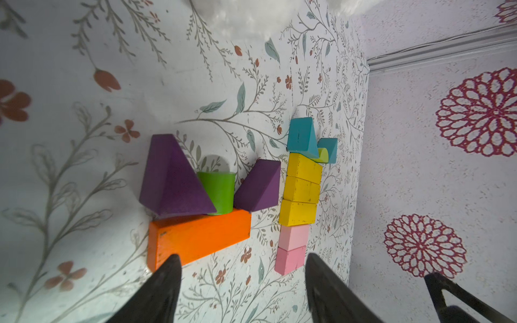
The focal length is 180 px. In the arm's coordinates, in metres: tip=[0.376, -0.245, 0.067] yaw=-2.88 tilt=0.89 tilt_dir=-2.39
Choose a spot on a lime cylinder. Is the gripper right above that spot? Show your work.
Lime cylinder: at (225, 186)
Where the gripper would land: (201, 235)
Gap right in the picture ≈ 0.022 m
Gap up in the picture ≈ 0.027 m
Picture right, in the arm's axes = (cos(yaw), sin(yaw)) = (cos(-2.88), sin(-2.88)) = (-0.966, -0.259)
Picture up, in the arm's axes = (-sin(yaw), cos(yaw)) = (0.259, -0.966)
Move = gap right × picture right + gap up × picture up = 0.022 × (-0.966, -0.259) + 0.027 × (0.259, -0.966) = (-0.014, -0.032) m
Target = tip + move = (0.376, -0.245) + (-0.014, -0.032) = (0.362, -0.277) m
Distance to move = √((-0.014)² + (-0.032)²) = 0.035 m
Lined up (within 0.02 m)? 0.035 ≥ 0.02, so no
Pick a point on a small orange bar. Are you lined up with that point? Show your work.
Small orange bar: at (192, 236)
Where the gripper would land: (201, 235)
Gap right in the picture ≈ -0.007 m
Gap up in the picture ≈ 0.002 m
Picture right, in the arm's axes = (cos(yaw), sin(yaw)) = (cos(-2.88), sin(-2.88)) = (-0.966, -0.259)
Picture up, in the arm's axes = (-sin(yaw), cos(yaw)) = (0.259, -0.966)
Move = gap right × picture right + gap up × picture up = -0.007 × (-0.966, -0.259) + 0.002 × (0.259, -0.966) = (0.007, 0.000) m
Target = tip + move = (0.376, -0.245) + (0.007, 0.000) = (0.383, -0.245) m
Distance to move = √(0.007² + 0.000²) = 0.007 m
Lined up (within 0.02 m)? 0.007 < 0.02, so yes
